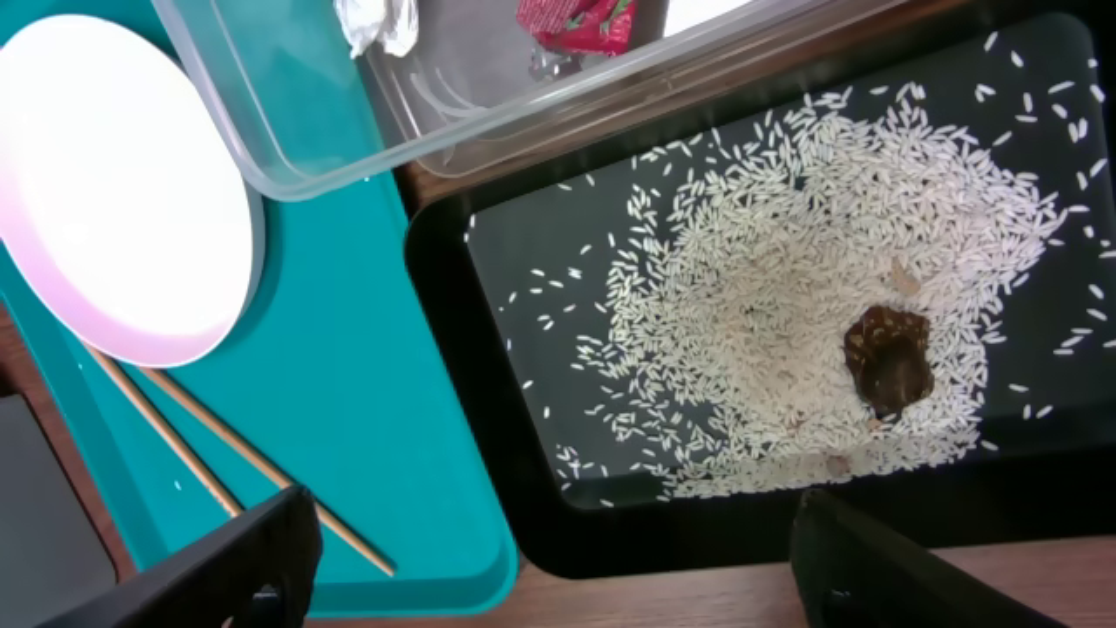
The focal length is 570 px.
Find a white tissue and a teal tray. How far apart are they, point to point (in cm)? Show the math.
White tissue: pixel (367, 25), depth ≈ 22.9 cm
Teal tray: pixel (323, 377), depth ≈ 32.4 cm
Gap in the image plane ≈ 16.4 cm
Depth gap = 32.4 − 22.9 = 9.5 cm
Distance = √(gap in the image plane² + depth gap²) = √(16.4² + 9.5²) = 19.0 cm
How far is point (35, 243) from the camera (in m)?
0.334
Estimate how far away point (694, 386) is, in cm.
26.2
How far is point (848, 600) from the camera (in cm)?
7.9
